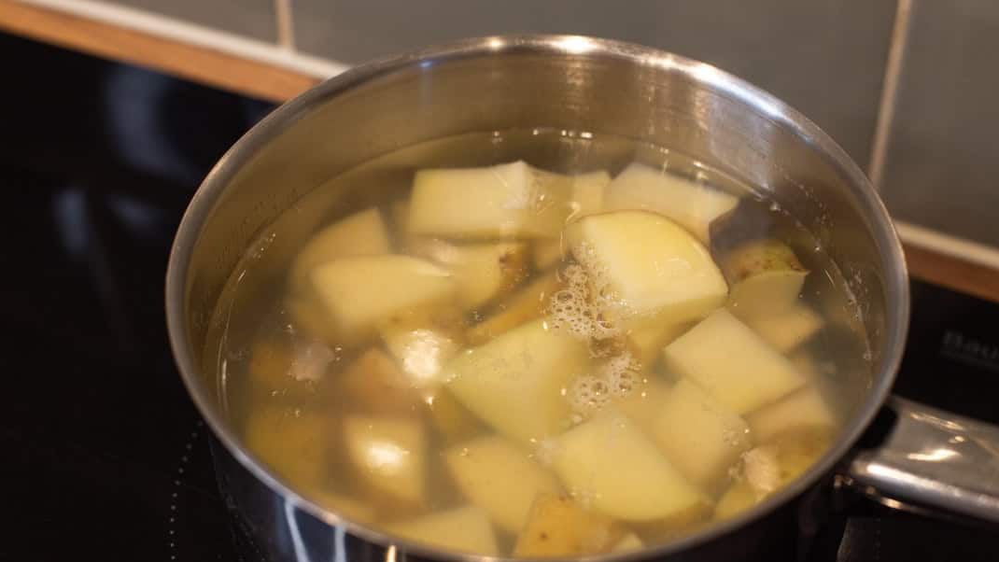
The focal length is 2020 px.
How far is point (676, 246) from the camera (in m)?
0.55
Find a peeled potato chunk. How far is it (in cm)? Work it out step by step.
Position in the image: (489, 202)
Edges: (409, 203), (570, 200)
Size in pixels = √((570 - 409)² + (203 - 200)²) = 161 px
Actual size ≈ 4.5 cm
Distance from the camera = focal length · actual size / size in pixels = 2020 · 4.5 / 161 = 56.5 cm
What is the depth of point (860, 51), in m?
0.59
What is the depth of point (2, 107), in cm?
65.4
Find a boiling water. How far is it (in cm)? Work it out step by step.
Position in the image: (451, 443)
Edges: (204, 354), (868, 386)
Size in pixels = √((868 - 204)² + (386 - 354)²) = 665 px
Actual size ≈ 16.9 cm
Distance from the camera = focal length · actual size / size in pixels = 2020 · 16.9 / 665 = 51.3 cm
